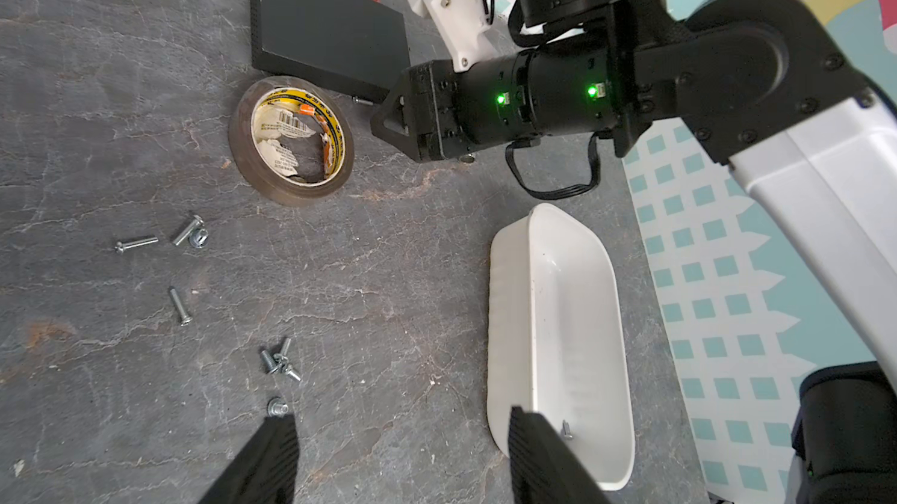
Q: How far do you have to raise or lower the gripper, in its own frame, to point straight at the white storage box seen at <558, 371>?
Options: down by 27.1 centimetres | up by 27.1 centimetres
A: down by 27.1 centimetres
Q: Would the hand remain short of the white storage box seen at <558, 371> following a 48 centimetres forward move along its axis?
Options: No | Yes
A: No
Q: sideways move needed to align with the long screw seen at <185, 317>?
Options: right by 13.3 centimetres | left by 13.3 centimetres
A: left by 13.3 centimetres
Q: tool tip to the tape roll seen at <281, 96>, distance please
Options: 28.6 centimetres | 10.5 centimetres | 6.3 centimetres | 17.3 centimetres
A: 28.6 centimetres
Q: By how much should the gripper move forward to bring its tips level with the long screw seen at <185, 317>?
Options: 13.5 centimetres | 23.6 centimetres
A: 13.5 centimetres
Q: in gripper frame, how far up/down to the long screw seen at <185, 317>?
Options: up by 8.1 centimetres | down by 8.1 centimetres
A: down by 8.1 centimetres
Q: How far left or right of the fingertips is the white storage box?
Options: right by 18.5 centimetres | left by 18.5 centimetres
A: right by 18.5 centimetres
